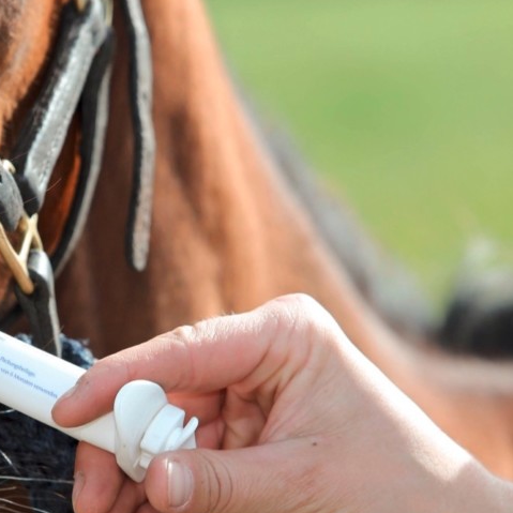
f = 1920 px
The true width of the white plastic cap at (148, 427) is 0.034 m.
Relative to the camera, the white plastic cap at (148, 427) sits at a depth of 0.666 m.
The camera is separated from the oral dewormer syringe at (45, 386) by 0.679 m.
